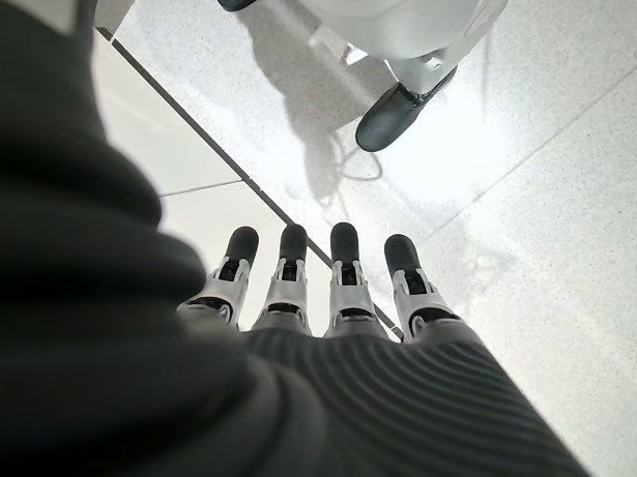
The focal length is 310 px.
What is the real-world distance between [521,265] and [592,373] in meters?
0.216

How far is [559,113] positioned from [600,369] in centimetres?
41.0

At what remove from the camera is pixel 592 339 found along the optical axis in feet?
1.686

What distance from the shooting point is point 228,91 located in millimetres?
541

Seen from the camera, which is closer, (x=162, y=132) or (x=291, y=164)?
(x=162, y=132)

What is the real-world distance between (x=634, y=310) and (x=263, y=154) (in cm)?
63.6

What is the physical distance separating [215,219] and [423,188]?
334 mm

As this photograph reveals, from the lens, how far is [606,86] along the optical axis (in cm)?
43.9

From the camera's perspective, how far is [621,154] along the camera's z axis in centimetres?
45.3

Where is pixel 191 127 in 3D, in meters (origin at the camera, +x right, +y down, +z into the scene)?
(-0.208, -0.181, 0.495)

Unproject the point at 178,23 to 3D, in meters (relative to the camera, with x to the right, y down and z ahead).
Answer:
(-0.245, -0.378, 0.533)

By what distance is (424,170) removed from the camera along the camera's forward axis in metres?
0.512

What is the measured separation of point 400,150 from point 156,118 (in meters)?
0.375

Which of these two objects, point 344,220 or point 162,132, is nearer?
point 162,132

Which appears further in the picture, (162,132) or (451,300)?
(451,300)

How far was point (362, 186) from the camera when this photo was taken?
1.753ft

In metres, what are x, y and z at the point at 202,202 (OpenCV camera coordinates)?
(-0.146, -0.046, 0.381)

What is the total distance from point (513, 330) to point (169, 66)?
759mm

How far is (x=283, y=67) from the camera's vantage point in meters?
0.513

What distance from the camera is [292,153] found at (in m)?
0.541

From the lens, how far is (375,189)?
532 millimetres
